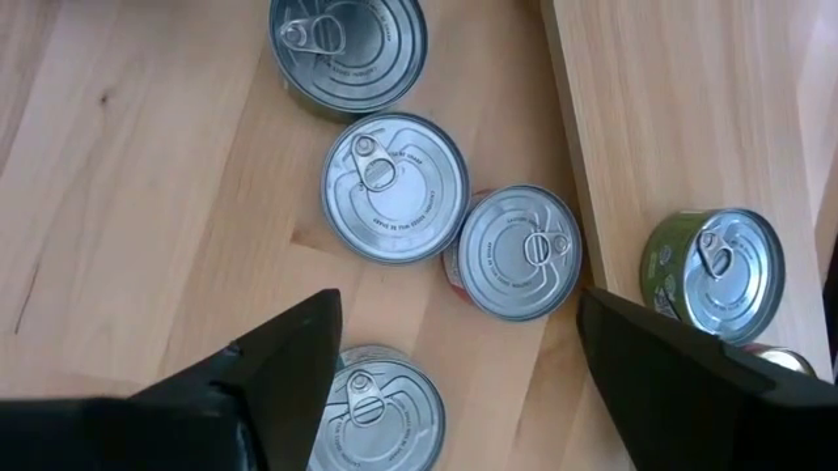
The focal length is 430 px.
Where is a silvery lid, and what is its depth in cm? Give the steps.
Pixel: (519, 254)
Edge pixels: (519, 186), (519, 319)
Span in the image = 319 - 186 = 133 px
Real span ≈ 8.5 cm
Distance = focal length × real span / span in the image = 430 × 8.5 / 133 = 27.5 cm
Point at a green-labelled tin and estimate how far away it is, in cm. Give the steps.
Pixel: (714, 263)
Edge pixels: (651, 238), (781, 294)
Span in the image = √((781 - 651)² + (294 - 238)²) = 142 px
Real span ≈ 9.0 cm
Distance = focal length × real span / span in the image = 430 × 9.0 / 142 = 27.3 cm
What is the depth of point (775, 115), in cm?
31.0
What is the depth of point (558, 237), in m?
0.276
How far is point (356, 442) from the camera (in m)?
0.247
